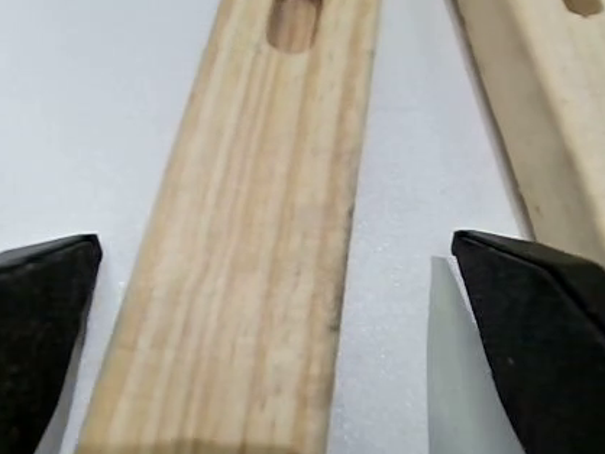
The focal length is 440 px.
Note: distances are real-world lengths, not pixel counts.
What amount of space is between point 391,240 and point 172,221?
0.052m

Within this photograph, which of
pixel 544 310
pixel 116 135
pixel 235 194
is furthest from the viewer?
pixel 116 135

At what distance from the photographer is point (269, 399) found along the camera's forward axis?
69mm

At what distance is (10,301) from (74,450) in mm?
28

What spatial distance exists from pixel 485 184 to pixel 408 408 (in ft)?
0.201

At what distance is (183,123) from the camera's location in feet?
0.315

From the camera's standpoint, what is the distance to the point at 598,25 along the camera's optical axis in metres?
0.111

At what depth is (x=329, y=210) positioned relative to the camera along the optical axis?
0.277 feet

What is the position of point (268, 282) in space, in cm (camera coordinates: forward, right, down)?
(7.9, -0.6, 1.0)

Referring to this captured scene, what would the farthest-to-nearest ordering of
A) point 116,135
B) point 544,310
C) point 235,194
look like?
point 116,135, point 235,194, point 544,310

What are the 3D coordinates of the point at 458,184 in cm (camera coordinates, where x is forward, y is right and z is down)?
(11.5, 4.1, -1.1)

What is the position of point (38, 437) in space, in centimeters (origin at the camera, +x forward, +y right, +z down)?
(7.7, -4.7, 3.7)

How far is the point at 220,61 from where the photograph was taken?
10.3cm

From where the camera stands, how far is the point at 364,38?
0.106 m

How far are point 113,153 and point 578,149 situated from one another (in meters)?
0.109

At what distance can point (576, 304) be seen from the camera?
6.1cm

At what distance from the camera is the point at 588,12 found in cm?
11.8

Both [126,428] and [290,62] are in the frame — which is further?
[290,62]

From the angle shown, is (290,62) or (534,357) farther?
(290,62)

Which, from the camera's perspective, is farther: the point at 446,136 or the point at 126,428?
the point at 446,136

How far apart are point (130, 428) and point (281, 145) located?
0.194 feet

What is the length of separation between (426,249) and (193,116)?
6.2cm

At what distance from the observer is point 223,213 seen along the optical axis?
86mm
